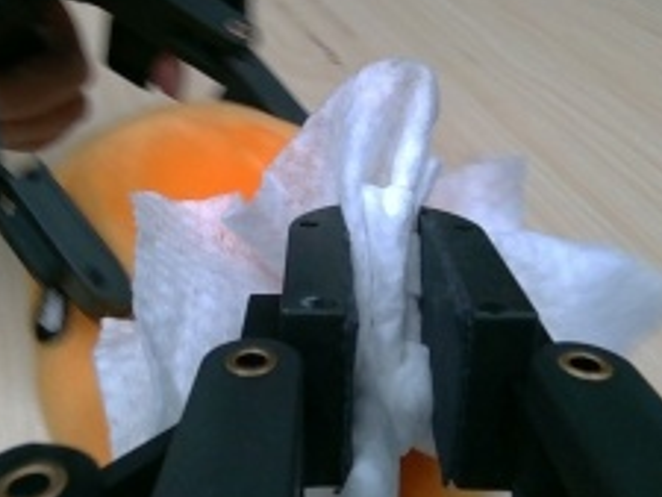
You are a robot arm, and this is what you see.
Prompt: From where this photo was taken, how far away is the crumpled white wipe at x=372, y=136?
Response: About 123 millimetres.

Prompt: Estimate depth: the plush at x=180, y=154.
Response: About 141 millimetres.

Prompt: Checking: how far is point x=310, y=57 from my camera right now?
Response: About 387 millimetres.

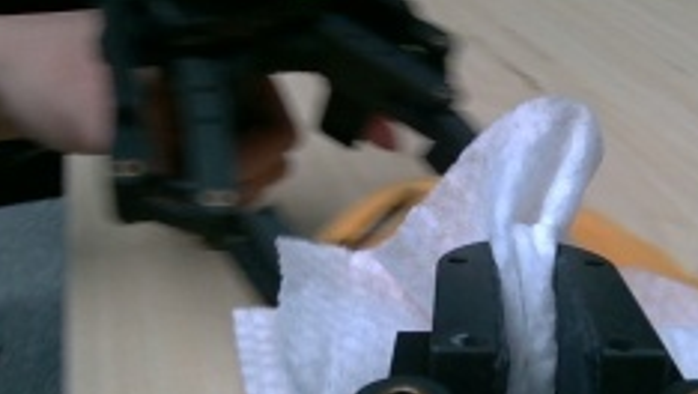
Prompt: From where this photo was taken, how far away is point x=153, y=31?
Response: About 194 millimetres.

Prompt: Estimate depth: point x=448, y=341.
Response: About 72 millimetres.

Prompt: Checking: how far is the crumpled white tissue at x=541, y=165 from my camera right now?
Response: About 131 millimetres.

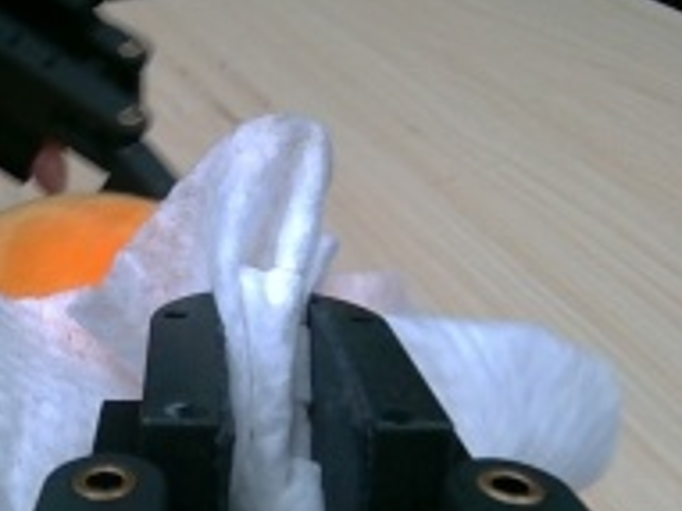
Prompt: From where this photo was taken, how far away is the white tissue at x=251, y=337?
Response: About 96 millimetres.

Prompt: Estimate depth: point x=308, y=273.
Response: About 115 millimetres.

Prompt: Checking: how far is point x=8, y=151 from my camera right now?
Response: About 212 millimetres.

